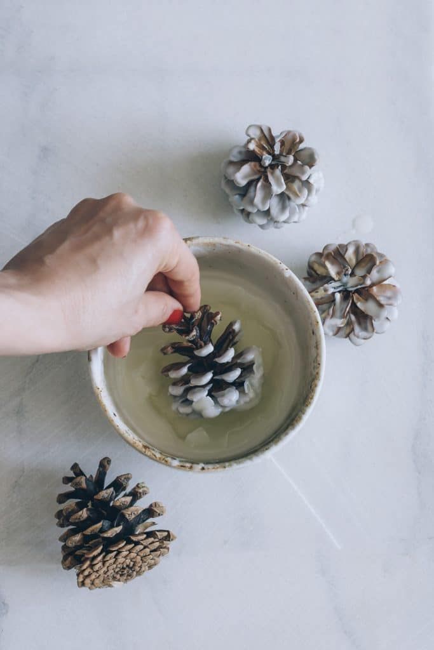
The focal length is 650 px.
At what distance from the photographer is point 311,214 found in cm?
58

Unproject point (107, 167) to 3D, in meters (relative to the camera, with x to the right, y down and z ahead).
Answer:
(-0.10, -0.14, 0.57)

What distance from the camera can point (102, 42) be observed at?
59 cm

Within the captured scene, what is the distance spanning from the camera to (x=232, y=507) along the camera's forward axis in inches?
21.6

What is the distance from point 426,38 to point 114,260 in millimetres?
402

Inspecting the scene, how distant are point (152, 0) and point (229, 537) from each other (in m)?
0.48

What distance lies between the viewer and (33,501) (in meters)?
0.55

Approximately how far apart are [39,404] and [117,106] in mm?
274

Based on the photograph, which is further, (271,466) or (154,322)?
(271,466)

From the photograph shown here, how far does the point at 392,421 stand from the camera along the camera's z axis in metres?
0.57

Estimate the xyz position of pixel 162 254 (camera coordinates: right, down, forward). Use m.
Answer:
(-0.04, -0.05, 0.42)

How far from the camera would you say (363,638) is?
21.6 inches

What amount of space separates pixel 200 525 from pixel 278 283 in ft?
0.72

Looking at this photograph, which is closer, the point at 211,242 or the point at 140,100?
the point at 211,242

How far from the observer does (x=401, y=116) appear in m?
0.60

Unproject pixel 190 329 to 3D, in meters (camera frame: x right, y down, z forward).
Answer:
(-0.02, 0.00, 0.50)

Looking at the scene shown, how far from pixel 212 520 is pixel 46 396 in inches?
6.9

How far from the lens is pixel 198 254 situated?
50 cm

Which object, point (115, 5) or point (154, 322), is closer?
point (154, 322)

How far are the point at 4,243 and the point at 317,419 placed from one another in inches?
12.3

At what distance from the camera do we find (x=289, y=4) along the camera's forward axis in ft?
1.97
